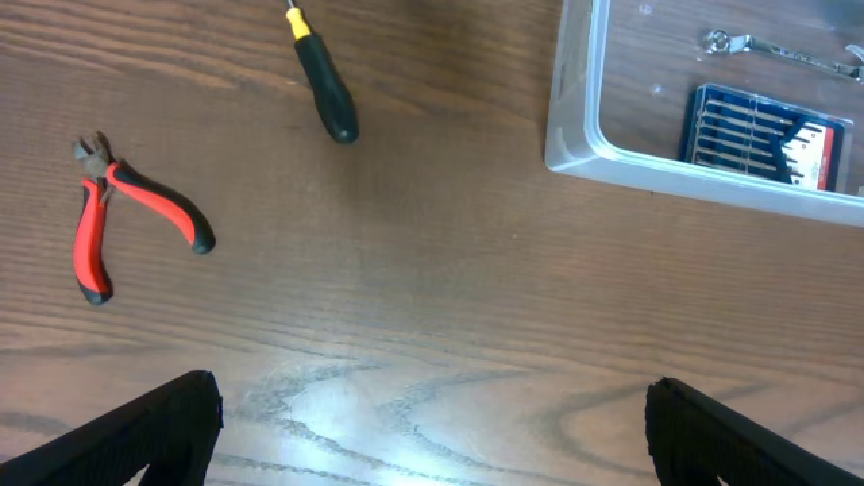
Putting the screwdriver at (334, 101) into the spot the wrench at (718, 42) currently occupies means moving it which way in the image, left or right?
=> Right
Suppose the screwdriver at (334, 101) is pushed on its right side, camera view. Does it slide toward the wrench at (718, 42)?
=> No
